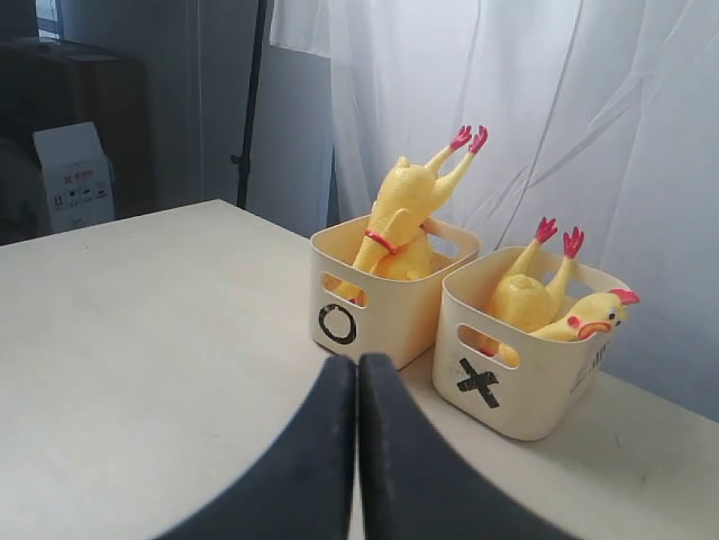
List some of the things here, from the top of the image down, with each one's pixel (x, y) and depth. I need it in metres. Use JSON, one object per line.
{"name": "translucent plastic curtain", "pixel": [600, 116], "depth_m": 0.841}
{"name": "black pole", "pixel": [243, 162], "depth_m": 1.360}
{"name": "yellow rubber chicken", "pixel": [408, 195], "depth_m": 0.760}
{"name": "yellow rubber chicken", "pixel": [520, 300], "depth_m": 0.721}
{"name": "yellow rubber chicken", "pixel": [602, 312], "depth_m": 0.602}
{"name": "beige plastic basket", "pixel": [398, 320], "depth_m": 0.675}
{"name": "beige plastic basket", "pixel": [526, 402], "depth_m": 0.612}

